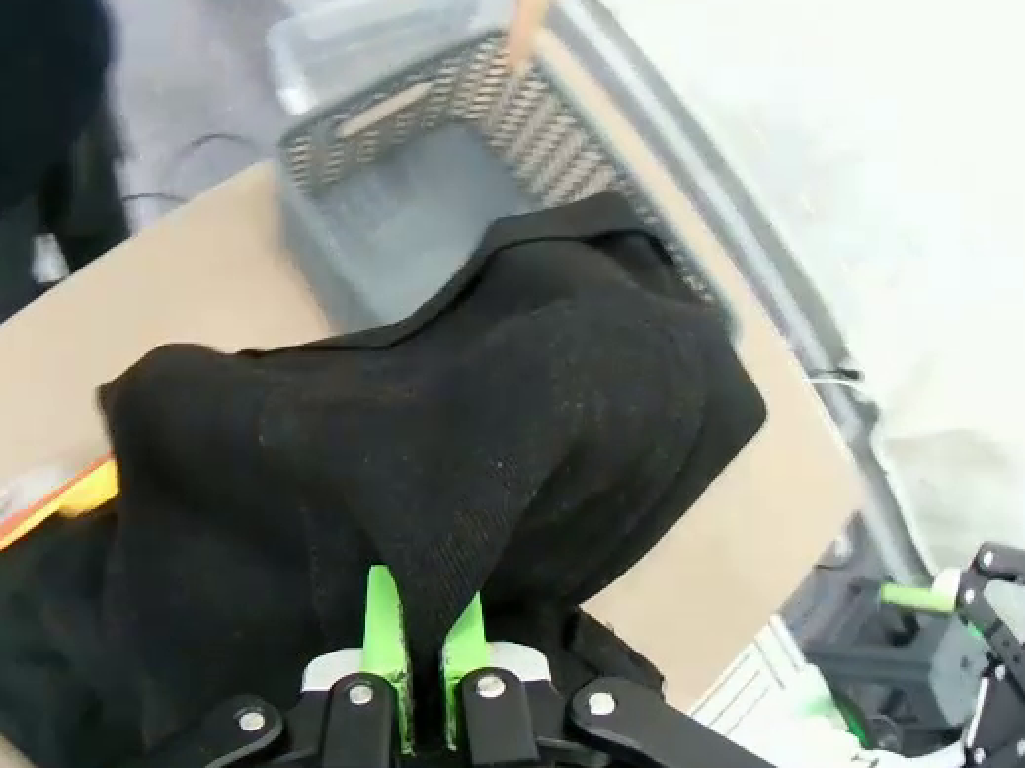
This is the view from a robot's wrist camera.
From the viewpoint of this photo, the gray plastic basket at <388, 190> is 574 millimetres away.
